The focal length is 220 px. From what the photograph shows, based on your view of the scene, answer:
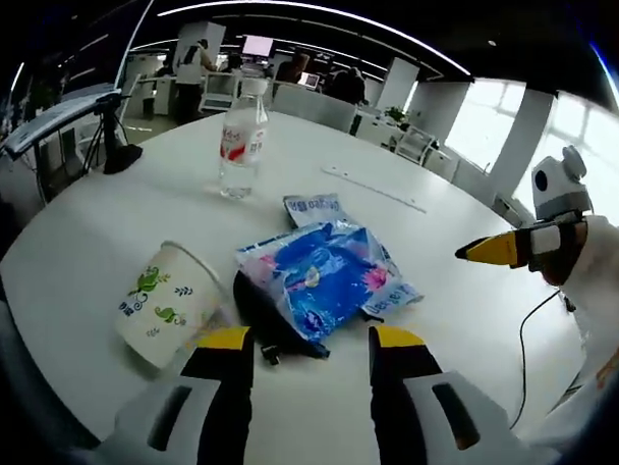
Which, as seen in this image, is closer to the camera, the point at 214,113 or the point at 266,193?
the point at 266,193

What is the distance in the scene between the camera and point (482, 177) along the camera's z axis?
3.834 ft

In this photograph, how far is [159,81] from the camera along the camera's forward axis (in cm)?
235.0

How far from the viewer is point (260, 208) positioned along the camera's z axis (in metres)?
0.307

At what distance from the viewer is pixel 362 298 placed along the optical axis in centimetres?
19.5

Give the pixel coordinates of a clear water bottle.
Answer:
[242, 135]

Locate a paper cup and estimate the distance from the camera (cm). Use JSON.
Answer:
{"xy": [168, 304], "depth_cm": 11.0}

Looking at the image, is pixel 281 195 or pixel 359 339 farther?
pixel 281 195

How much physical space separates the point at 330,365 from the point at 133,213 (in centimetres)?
29.9

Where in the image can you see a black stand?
(116, 155)

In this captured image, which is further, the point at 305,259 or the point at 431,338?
the point at 431,338

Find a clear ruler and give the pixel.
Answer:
(373,186)

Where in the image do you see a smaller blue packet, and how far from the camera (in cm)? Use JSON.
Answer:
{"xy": [314, 207], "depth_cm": 31.7}

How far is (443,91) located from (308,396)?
599.9 cm

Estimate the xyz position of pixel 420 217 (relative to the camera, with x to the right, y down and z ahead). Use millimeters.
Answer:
(265, -36, 463)

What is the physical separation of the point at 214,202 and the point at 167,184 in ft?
0.322

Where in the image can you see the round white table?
[102,226]

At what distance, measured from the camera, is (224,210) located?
28.0 cm

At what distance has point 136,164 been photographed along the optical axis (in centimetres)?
30.2

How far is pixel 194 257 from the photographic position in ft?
0.443

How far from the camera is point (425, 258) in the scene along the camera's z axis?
1.104 feet

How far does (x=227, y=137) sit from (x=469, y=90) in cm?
502.8

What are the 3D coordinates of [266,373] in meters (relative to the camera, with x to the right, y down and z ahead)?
(-0.035, 0.113, 0.144)
